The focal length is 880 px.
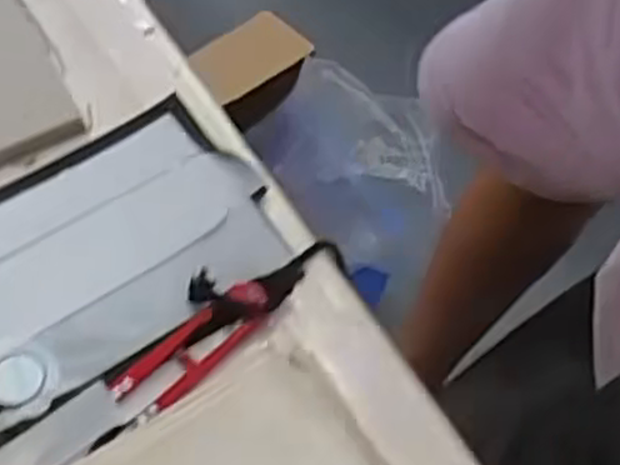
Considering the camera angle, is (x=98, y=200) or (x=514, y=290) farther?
(x=514, y=290)

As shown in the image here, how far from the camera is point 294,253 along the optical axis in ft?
1.164

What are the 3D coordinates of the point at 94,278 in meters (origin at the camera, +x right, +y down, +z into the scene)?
(-0.086, 0.019, 0.353)

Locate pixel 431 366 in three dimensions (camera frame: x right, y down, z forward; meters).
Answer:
(0.079, 0.087, 0.567)

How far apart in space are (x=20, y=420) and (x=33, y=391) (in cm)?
1.2

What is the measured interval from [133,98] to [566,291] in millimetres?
314

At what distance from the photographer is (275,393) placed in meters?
0.302

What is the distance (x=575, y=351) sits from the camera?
1.699 feet

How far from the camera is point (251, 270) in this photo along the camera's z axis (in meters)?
0.347

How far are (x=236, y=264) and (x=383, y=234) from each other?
19.41 inches

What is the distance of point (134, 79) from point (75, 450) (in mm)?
176

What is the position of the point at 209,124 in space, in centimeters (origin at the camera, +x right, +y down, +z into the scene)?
(-4.5, -4.7, 39.5)

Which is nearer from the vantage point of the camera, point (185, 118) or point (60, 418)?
point (60, 418)

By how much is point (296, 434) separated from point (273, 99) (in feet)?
2.152

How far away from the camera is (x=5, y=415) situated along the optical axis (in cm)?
32.2

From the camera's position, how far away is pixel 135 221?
0.364 metres

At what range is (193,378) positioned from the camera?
0.328 metres

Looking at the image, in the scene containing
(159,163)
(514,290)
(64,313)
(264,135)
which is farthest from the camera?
(264,135)

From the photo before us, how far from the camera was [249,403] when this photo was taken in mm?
300

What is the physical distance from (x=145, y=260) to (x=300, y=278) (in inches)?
2.48

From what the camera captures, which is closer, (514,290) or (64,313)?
(64,313)

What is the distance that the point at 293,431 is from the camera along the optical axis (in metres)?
0.292

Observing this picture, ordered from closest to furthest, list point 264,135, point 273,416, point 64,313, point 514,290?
point 273,416
point 64,313
point 514,290
point 264,135
